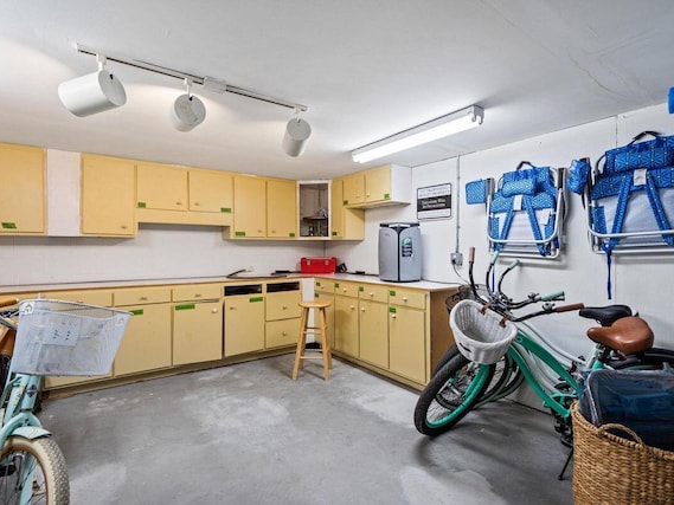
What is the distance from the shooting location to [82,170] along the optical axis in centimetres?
360

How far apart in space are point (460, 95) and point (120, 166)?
11.1ft

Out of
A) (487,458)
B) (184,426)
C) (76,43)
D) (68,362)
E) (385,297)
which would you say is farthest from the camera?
(385,297)

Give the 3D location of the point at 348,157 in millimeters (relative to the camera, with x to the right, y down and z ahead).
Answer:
(130, -982, 3687)

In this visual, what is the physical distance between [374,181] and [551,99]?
6.99ft

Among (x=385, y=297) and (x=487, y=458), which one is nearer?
(x=487, y=458)

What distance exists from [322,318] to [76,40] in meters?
2.80

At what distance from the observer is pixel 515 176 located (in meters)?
2.85

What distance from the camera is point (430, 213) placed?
3788mm

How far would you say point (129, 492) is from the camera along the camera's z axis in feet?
6.52

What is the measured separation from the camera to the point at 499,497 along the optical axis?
1863 millimetres

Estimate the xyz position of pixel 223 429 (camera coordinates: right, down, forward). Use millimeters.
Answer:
(-826, 1299, 2646)

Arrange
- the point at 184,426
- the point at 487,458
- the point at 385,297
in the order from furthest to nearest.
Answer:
the point at 385,297, the point at 184,426, the point at 487,458

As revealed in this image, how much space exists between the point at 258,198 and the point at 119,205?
151cm

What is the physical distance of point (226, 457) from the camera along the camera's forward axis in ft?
7.57

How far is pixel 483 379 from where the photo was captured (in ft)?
7.59

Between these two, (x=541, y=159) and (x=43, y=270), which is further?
(x=43, y=270)

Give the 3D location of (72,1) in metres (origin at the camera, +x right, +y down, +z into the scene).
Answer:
(-1.03, -0.98, 1.44)

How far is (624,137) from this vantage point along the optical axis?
7.65 ft

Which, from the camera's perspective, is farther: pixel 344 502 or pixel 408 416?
pixel 408 416

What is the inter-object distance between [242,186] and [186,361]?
2119 mm

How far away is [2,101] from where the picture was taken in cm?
239

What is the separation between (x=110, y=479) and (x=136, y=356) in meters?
1.66
